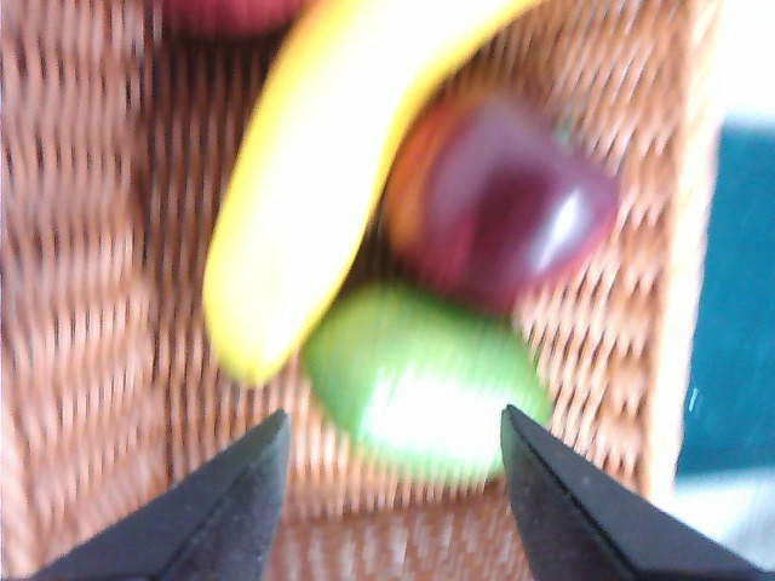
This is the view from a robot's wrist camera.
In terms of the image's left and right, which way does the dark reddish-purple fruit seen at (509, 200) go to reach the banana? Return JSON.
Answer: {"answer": "left"}
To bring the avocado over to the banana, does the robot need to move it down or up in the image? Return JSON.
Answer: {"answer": "up"}
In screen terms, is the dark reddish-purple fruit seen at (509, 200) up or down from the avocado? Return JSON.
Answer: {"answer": "up"}
